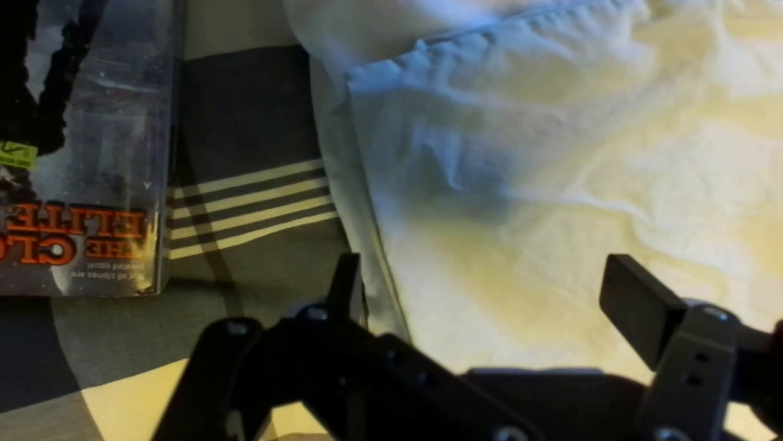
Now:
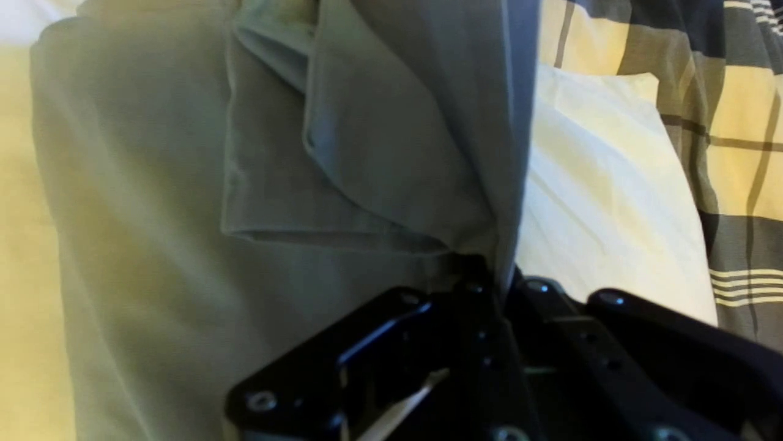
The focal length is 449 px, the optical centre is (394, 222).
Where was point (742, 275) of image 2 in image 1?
out of view
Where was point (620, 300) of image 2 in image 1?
on the gripper
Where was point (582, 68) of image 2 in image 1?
out of view
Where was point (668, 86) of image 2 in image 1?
out of view
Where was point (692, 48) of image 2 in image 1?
out of view
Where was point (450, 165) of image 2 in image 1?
out of view
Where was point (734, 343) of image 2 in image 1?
on the gripper
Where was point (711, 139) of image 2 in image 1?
out of view
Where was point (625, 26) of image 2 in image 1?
out of view
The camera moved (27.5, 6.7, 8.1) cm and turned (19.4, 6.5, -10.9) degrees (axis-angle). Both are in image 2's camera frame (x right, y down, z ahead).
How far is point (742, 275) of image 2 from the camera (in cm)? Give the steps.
Match in image 1: out of view, so can't triangulate
Depth ≈ 49.2 cm
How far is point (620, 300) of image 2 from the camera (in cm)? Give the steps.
Match in image 1: it moves with the camera, so can't triangulate
Depth ≈ 11.8 cm
